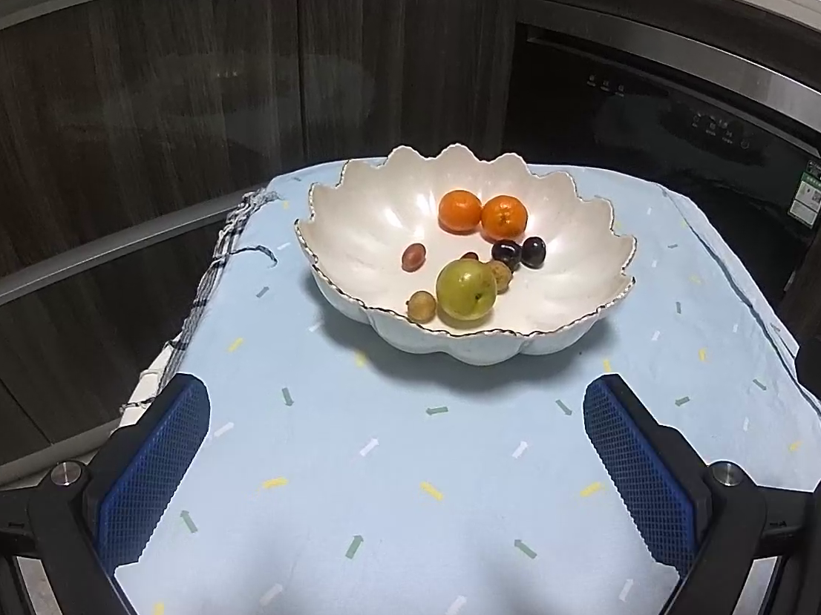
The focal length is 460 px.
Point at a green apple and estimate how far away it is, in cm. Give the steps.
Position in the image: (465, 287)
Edge pixels: (466, 259), (466, 321)
Size in the image = 321 - 259 = 62 px
Real size: about 4.8 cm
Distance = focal length * real size / size in the image = 460 * 4.8 / 62 = 35.6 cm
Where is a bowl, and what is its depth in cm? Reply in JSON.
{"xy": [383, 207], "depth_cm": 46.2}
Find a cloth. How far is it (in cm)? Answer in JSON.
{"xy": [383, 528], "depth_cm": 22.3}
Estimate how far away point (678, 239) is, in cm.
46.9
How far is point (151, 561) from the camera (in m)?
0.188
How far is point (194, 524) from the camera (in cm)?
21.2
